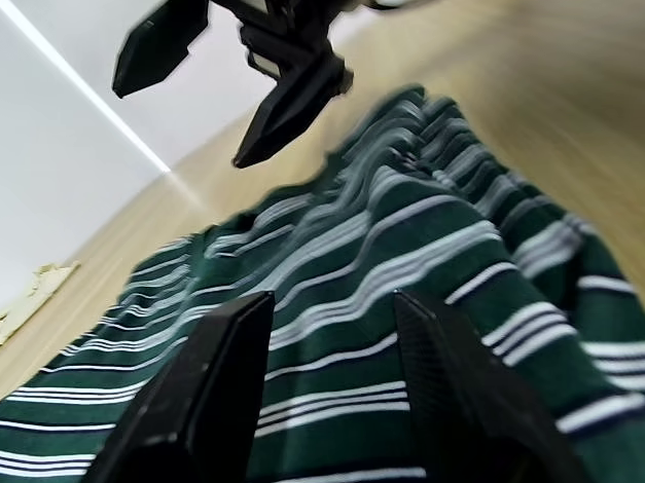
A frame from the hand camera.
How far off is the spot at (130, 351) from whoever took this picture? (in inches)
Approximately 9.0 inches.
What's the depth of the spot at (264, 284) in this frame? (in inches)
Approximately 7.4 inches.
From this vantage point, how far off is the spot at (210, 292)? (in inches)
Approximately 8.8 inches.
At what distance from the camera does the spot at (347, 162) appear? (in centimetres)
Approximately 24.5 centimetres.
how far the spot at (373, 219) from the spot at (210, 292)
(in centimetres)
Approximately 13.7 centimetres.
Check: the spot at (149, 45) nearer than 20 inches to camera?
Yes.
